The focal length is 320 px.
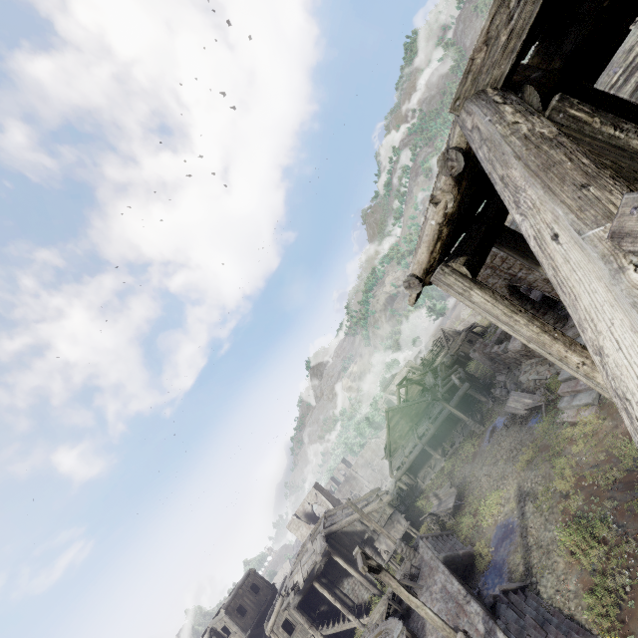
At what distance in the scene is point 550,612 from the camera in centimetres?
1059

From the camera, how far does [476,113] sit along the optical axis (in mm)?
3064

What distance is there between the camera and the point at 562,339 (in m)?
4.38

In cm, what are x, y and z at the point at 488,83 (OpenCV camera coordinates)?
(170, -236, 319)

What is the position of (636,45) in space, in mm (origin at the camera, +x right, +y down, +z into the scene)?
(1576, -1358, 1583)

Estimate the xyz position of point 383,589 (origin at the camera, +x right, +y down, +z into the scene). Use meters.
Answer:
(4.74, 19.94, 23.50)

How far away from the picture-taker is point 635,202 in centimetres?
120

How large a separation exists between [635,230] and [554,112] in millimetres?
2715

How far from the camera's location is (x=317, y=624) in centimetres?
2334

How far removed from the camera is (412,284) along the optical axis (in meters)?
5.07

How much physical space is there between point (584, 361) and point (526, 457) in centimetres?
1647

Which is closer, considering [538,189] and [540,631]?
[538,189]

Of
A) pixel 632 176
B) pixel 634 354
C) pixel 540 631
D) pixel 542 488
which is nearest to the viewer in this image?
pixel 634 354

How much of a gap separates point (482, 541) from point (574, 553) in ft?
19.0

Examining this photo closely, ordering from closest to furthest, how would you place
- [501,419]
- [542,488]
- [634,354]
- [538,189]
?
[634,354], [538,189], [542,488], [501,419]

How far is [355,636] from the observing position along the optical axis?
2306 cm

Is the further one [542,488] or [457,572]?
[457,572]

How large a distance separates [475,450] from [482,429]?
6.30ft

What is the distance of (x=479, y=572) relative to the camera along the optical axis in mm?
14945

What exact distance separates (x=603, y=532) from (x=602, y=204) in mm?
14151

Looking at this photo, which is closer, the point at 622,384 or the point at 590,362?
the point at 622,384

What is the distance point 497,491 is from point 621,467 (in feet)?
23.8

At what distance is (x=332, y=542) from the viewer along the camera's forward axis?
26.4 meters
